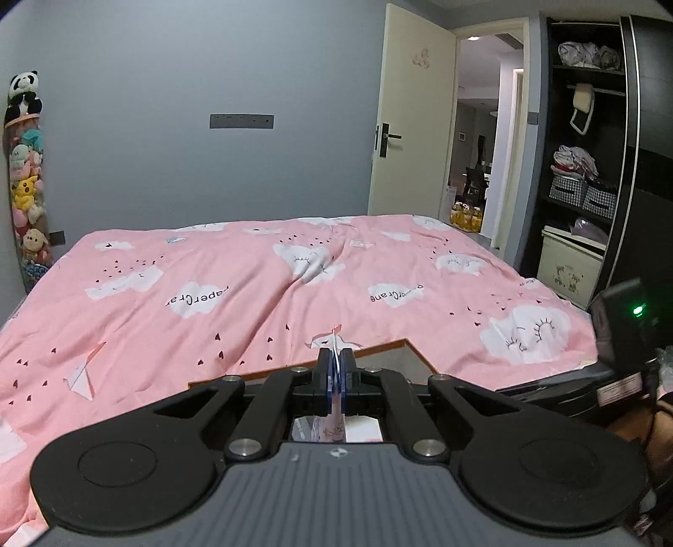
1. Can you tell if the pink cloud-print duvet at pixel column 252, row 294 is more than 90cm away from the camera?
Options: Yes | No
No
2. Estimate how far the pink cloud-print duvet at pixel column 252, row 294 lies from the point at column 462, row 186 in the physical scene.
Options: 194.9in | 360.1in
194.9in
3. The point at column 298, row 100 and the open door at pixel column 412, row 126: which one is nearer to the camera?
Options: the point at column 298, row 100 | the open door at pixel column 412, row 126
the point at column 298, row 100
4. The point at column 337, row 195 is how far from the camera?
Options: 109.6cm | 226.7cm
226.7cm
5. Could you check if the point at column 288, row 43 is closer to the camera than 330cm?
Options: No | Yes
Yes
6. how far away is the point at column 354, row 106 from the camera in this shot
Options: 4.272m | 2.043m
2.043m
